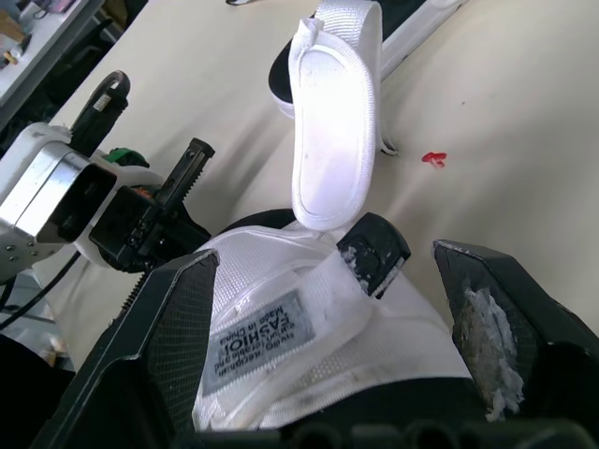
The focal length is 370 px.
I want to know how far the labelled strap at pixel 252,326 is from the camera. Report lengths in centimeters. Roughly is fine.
I'd estimate 12 cm.
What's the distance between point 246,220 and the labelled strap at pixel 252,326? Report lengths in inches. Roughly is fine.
That's roughly 4 in.
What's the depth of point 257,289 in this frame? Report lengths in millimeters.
Approximately 129 mm.
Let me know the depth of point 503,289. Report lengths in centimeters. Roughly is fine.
The depth is 7 cm.
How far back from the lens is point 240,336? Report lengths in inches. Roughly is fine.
Around 5 in.
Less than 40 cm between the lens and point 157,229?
Yes.
